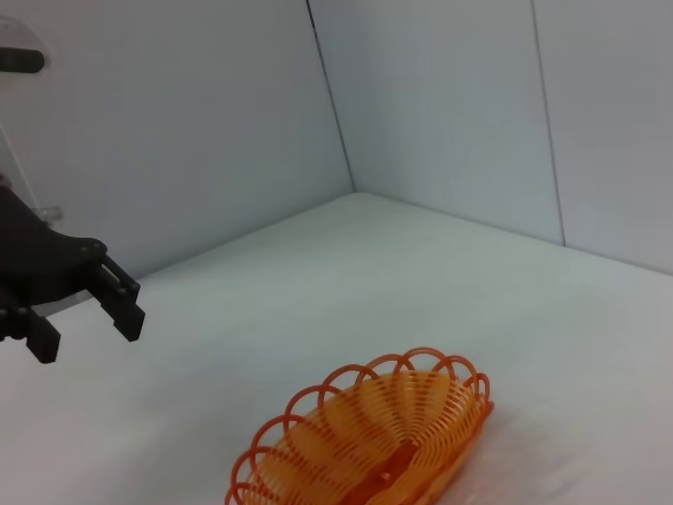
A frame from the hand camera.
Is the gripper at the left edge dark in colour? Yes, it looks black.
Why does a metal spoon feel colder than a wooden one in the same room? Metal conducts heat away from your hand faster than wood does.
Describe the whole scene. A pale, mostly empty surface is enclosed by light grey panels at the back and side. Part of an orange basket sits near the bottom of the view, and a black gripper reaches in from the left.
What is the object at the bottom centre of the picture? It is an orange woven-style basket with a looped rim.
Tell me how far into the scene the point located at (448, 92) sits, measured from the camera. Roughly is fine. 76 centimeters
